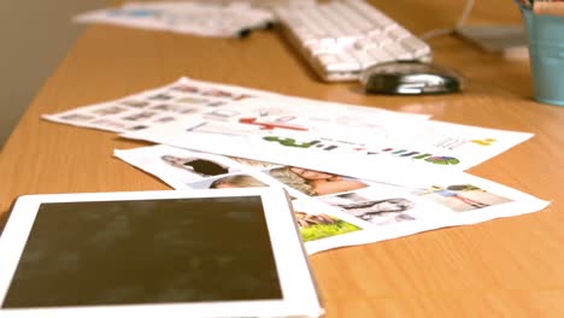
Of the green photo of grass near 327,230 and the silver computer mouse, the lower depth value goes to the green photo of grass.
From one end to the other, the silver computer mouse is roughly 10.5 centimetres.
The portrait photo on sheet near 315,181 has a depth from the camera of 105.0 centimetres.
